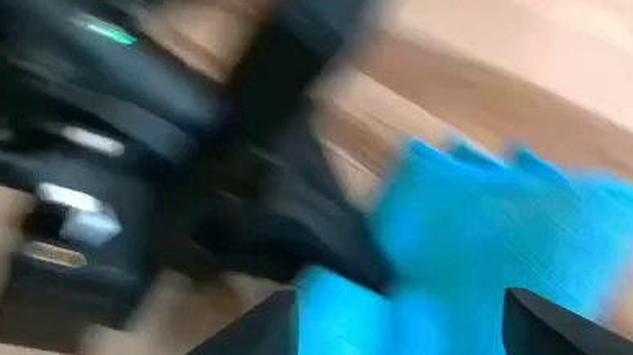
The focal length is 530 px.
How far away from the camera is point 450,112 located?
28.1cm

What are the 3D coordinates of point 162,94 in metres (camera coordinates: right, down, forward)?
(-0.042, -0.023, 0.153)

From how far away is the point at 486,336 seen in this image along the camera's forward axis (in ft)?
0.62

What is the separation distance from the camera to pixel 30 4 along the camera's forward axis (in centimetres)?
13.1

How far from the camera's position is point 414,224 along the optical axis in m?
0.22

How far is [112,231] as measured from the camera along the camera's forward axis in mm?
156

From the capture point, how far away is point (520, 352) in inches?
3.58

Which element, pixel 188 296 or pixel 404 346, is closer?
pixel 404 346

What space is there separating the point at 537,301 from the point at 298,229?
0.324 feet

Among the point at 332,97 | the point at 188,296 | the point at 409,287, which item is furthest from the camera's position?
the point at 332,97

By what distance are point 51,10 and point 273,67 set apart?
0.06m

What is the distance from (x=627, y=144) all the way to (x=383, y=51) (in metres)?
0.15

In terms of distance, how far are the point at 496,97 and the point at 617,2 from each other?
89mm

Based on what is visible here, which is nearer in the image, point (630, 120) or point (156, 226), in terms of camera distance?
point (156, 226)

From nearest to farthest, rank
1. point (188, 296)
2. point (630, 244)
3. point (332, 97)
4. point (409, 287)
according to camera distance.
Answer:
point (630, 244)
point (409, 287)
point (188, 296)
point (332, 97)

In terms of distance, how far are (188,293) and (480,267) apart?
0.15m

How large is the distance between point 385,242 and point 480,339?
55 millimetres

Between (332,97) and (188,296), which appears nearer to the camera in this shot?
(188,296)

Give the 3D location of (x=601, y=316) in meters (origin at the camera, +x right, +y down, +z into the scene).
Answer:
(0.107, 0.052, 0.189)

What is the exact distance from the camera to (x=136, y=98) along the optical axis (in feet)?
0.50

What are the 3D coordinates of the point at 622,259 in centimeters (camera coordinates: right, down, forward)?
(11.1, 3.0, 18.3)

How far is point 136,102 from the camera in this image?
6.01 inches

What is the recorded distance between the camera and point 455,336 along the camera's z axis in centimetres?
19.5
